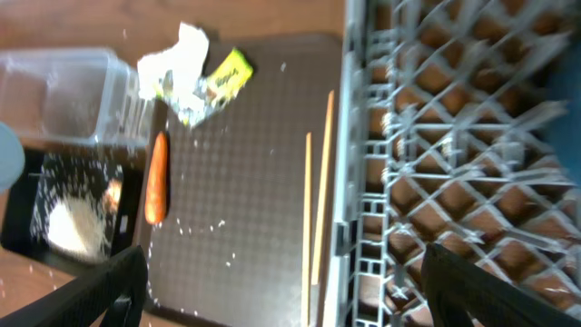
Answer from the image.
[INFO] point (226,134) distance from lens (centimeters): 42.7
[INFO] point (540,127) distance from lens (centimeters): 28.5
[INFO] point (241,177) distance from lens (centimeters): 41.1
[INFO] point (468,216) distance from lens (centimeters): 30.5
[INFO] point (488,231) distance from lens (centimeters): 30.2
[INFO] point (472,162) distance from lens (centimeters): 30.7
